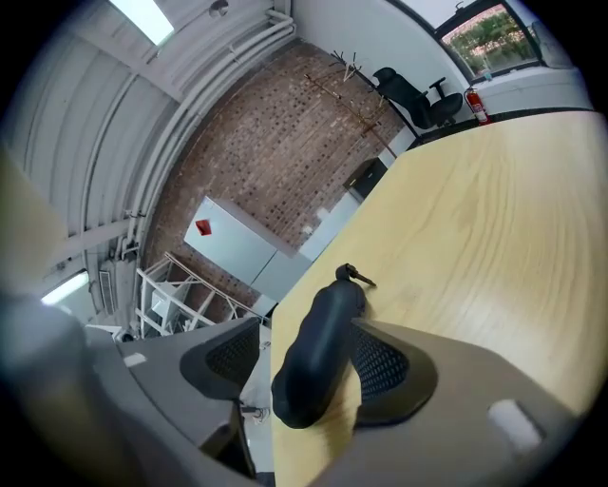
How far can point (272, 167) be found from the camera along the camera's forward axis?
1.608 meters

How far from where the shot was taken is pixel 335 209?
1821mm

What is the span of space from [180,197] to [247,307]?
1939mm

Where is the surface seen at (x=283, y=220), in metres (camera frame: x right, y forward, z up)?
(-0.280, 1.821, 0.310)

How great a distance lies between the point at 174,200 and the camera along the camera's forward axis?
1.557m

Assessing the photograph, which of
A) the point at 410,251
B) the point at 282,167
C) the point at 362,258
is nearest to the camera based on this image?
the point at 410,251

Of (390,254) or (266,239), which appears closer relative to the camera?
(390,254)

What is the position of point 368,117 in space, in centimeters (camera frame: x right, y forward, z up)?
(82.5, 145.1, 167.3)

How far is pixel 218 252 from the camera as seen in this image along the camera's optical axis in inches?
49.52

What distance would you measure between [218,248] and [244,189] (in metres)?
0.829

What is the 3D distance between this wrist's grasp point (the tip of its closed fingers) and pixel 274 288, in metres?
1.426

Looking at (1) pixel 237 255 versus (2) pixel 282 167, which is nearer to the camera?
(1) pixel 237 255

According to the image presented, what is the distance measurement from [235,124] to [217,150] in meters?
0.402

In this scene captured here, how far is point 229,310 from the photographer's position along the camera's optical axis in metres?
2.143

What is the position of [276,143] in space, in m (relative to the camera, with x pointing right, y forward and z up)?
(-0.344, 1.518, 1.220)

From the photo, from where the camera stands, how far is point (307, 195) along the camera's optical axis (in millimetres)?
1752

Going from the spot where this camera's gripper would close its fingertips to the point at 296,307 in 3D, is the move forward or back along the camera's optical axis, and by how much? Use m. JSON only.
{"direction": "forward", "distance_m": 0.186}

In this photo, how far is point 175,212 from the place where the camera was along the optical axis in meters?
1.610

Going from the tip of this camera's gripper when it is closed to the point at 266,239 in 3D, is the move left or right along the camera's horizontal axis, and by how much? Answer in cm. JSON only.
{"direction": "left", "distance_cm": 36.4}

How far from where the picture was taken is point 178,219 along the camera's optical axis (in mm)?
1643

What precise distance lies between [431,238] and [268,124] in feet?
6.663

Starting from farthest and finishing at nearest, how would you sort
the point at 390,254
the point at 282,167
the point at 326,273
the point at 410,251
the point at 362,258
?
the point at 282,167 → the point at 326,273 → the point at 362,258 → the point at 390,254 → the point at 410,251

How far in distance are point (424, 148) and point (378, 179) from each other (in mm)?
1214

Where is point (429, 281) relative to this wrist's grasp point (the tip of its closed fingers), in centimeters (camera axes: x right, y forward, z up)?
(12.8, 0.6, 1.7)

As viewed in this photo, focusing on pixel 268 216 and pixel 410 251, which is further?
pixel 268 216

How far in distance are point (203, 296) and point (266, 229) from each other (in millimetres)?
1583

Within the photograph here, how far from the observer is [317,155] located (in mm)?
1610
